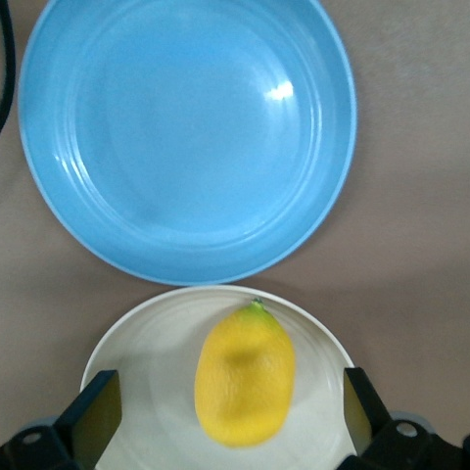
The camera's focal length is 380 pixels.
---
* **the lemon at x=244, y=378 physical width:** 2.3 in
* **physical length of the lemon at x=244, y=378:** 3.4 in
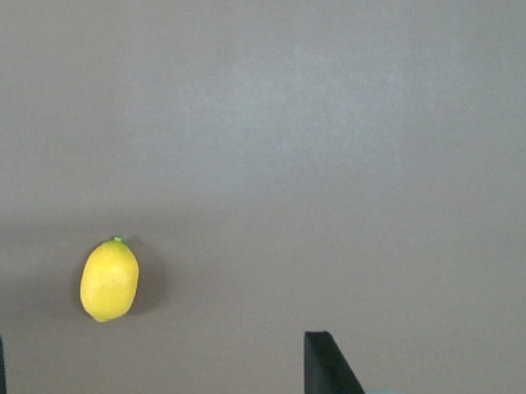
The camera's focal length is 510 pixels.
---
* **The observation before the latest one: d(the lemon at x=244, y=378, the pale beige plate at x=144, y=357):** 3.7 in
